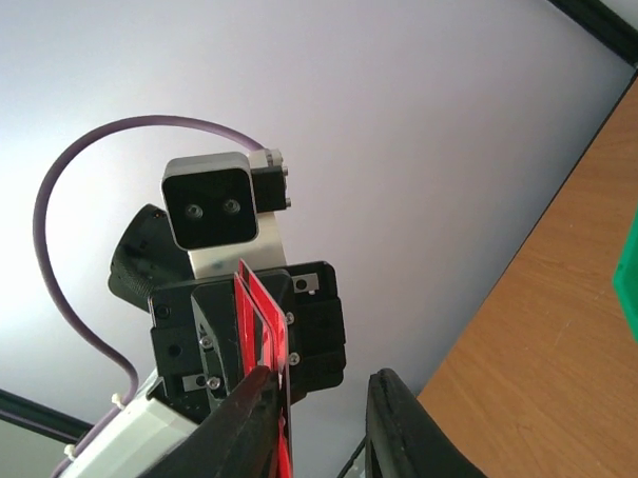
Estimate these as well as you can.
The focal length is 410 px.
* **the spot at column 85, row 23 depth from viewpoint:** 22.8 inches
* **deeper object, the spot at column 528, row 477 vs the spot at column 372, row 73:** the spot at column 372, row 73
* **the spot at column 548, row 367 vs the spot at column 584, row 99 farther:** the spot at column 584, row 99
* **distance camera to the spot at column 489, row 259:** 28.3 inches
